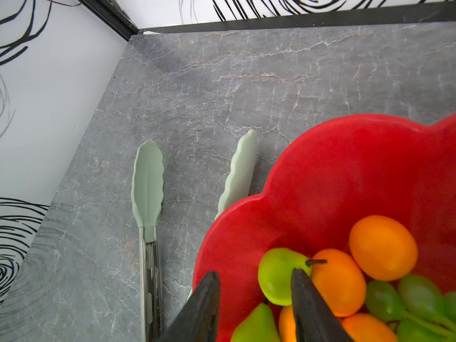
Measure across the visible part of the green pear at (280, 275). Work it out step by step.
True size ~ 3.2 cm
Endpoints: (264, 295), (299, 253)
Apparent size = sqrt((299 - 264)**2 + (295 - 253)**2) = 55 px
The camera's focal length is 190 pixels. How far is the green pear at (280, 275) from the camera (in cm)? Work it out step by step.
Depth = focal length * true size / apparent size = 190 * 3.2 / 55 = 11.1 cm
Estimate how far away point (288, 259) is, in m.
0.12
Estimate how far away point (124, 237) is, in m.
0.25
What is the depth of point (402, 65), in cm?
14.8
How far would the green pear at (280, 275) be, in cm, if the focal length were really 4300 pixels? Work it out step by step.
Depth = focal length * true size / apparent size = 4300 * 3.2 / 55 = 250.2 cm
